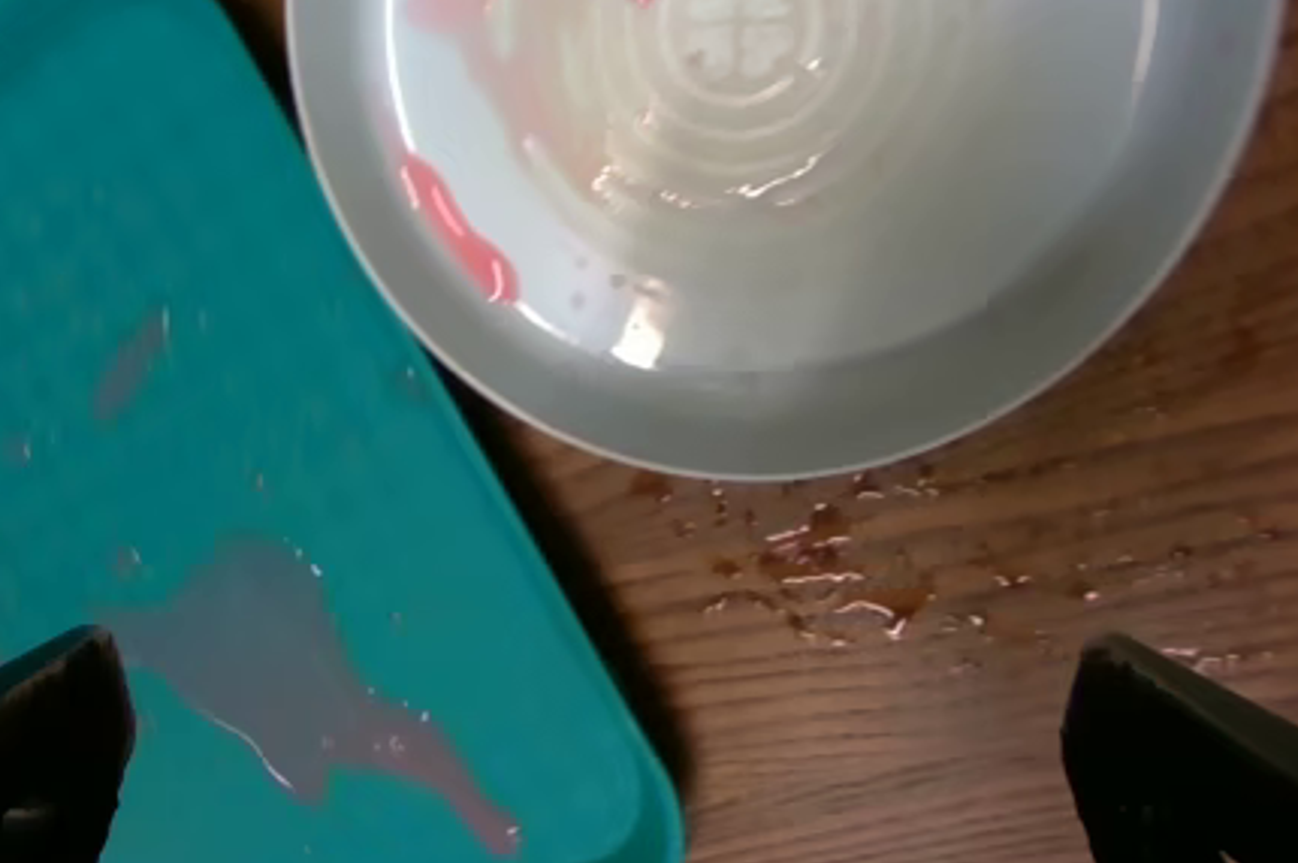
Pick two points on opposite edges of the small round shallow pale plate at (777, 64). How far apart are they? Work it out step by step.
True size ≈ 17.8 cm
Edge pixels: (309, 134), (1245, 134)
Size in the image = 1245 - 309 = 936 px
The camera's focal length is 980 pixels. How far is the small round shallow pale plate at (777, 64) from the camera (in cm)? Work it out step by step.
Distance from the camera = focal length · true size / size in the image = 980 · 17.8 / 936 = 18.6 cm
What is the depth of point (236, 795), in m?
0.312
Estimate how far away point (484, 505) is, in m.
0.256
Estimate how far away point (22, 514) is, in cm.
30.8
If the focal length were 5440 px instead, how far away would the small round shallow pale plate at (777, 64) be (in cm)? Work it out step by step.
Distance from the camera = focal length · true size / size in the image = 5440 · 17.8 / 936 = 103.5 cm
